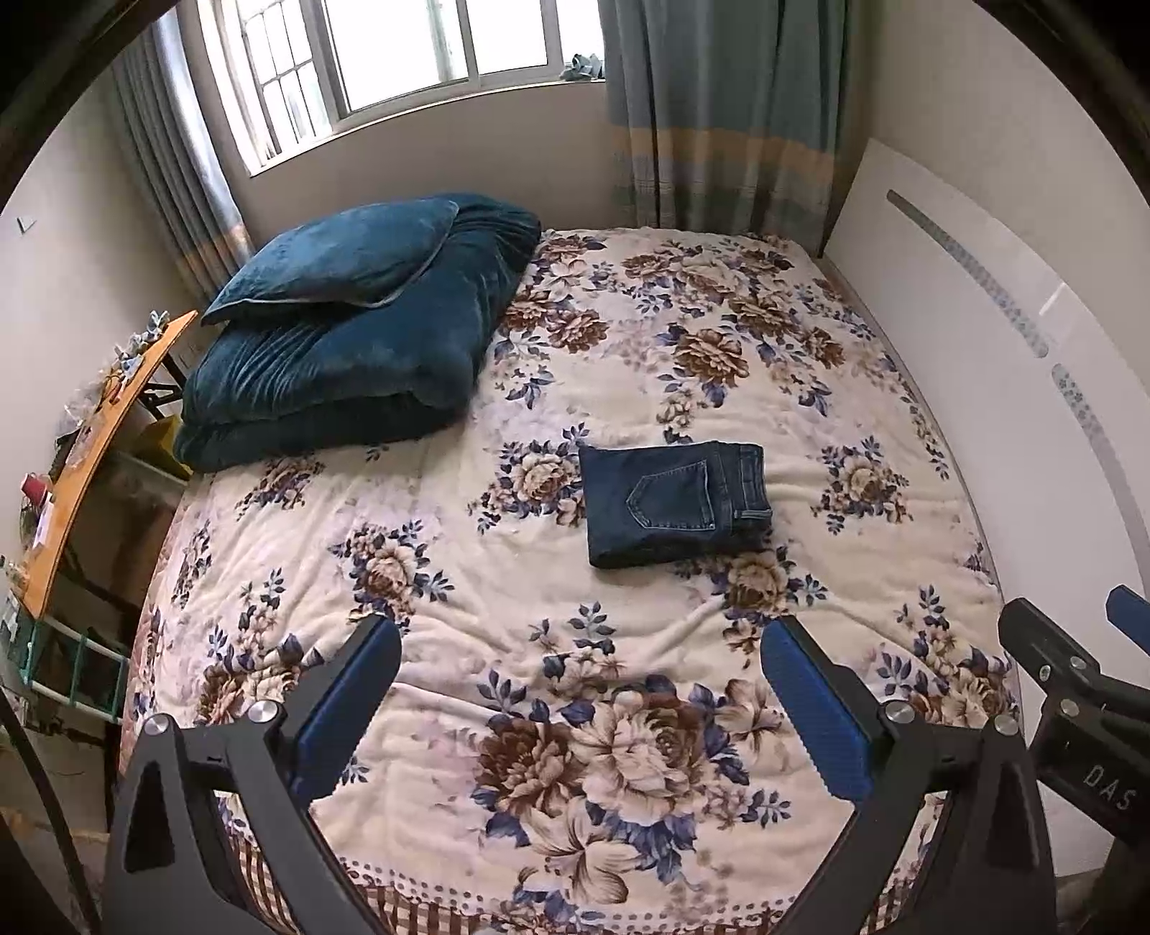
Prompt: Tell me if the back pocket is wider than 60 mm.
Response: yes

